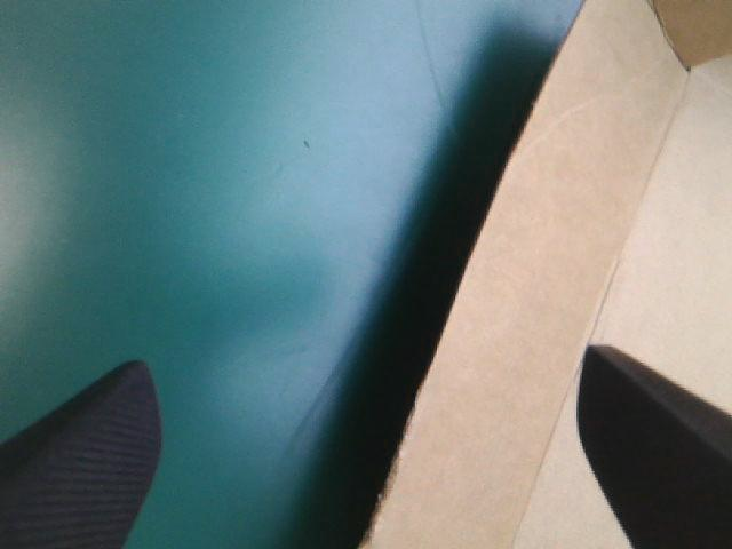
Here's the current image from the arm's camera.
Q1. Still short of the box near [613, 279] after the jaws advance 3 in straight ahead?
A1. yep

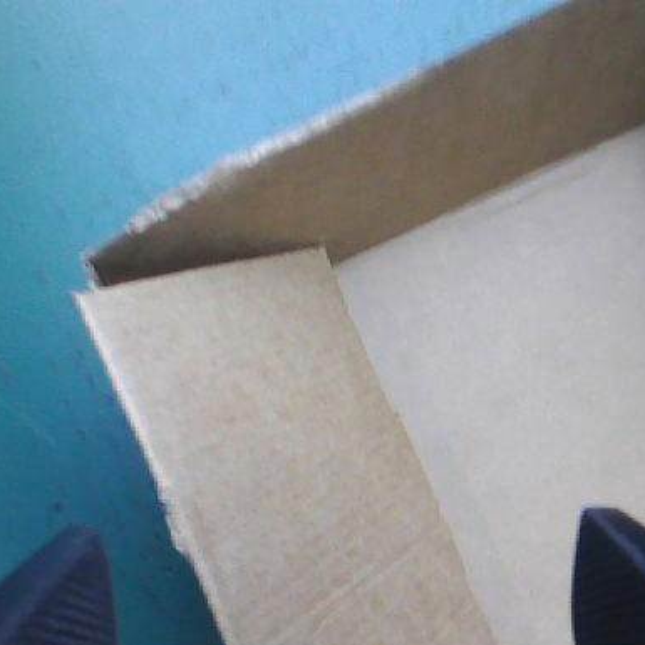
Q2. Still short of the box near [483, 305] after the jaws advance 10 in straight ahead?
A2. nope

